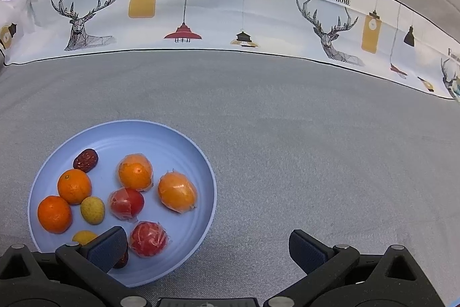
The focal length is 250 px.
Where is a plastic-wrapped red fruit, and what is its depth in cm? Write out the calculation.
Position in the image: (149, 239)
Edges: (134, 227), (162, 250)
Span in the image = sqrt((162 - 134)^2 + (250 - 227)^2) = 36 px
True span: about 3.2 cm
Distance from the camera = focal length * true span / span in the image = 250 * 3.2 / 36 = 22.2 cm
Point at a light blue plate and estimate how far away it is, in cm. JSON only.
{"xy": [168, 150], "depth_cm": 29.4}
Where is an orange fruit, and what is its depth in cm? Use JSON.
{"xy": [75, 183], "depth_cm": 23.3}
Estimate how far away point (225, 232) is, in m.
0.248
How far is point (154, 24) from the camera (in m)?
0.497
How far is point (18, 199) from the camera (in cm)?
24.2
